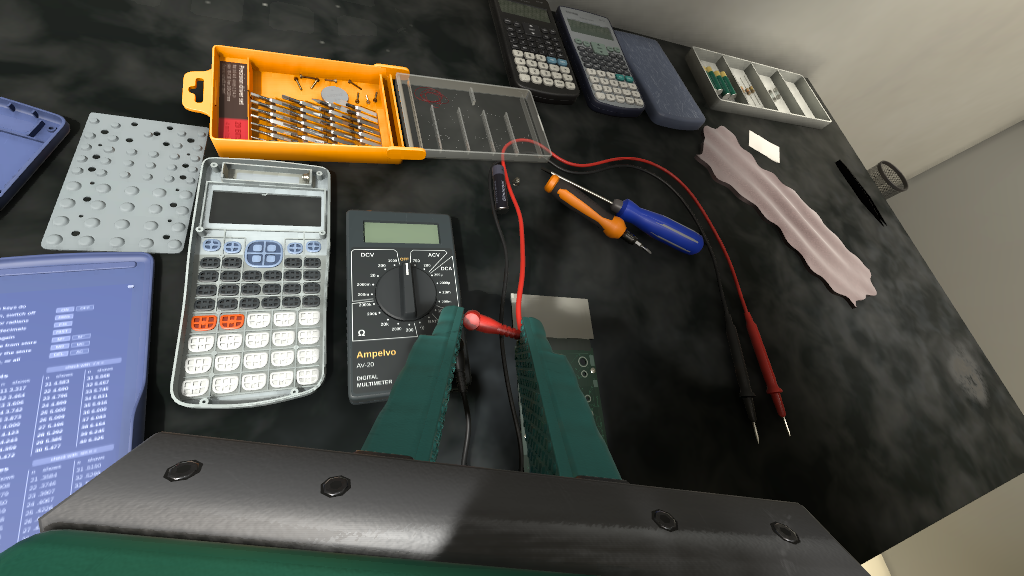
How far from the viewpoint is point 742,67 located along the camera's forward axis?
1.858 ft

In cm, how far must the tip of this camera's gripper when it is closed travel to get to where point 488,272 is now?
8.7

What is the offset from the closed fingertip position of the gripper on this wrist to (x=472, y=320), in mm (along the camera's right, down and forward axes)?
(-8, -7, -13)

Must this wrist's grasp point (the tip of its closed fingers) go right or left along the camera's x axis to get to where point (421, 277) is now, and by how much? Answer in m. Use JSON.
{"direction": "left", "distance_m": 0.045}

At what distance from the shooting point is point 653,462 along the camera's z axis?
0.882ft

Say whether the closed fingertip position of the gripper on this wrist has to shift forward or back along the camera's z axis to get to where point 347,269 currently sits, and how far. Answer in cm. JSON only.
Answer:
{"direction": "forward", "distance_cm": 2.0}

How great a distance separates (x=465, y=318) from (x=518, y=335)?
29 mm

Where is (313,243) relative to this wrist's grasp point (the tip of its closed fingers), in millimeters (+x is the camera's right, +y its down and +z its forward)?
(-117, -53, 39)

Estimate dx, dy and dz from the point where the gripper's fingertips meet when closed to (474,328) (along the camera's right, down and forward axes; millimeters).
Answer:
(-7, -3, -13)

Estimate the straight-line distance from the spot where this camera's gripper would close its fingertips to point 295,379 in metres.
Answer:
0.113

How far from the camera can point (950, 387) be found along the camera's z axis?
42.7 centimetres

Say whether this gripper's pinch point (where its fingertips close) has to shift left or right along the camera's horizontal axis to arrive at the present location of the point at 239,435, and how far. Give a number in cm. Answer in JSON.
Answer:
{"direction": "left", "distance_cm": 13.0}

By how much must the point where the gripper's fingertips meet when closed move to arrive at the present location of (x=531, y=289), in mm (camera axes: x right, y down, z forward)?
(27, -23, 86)

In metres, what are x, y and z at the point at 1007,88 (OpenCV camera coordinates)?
(1.047, -0.421, 0.797)

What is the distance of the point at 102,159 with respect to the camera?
225 mm

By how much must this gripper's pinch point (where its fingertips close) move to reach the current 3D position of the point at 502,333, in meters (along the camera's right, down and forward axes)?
(0.007, 0.000, -0.010)

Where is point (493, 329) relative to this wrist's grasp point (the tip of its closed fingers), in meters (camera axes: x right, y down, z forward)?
(0.002, -0.003, -0.011)

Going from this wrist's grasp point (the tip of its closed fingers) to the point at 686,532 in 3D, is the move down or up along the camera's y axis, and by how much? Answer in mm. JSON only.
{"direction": "down", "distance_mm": 19}
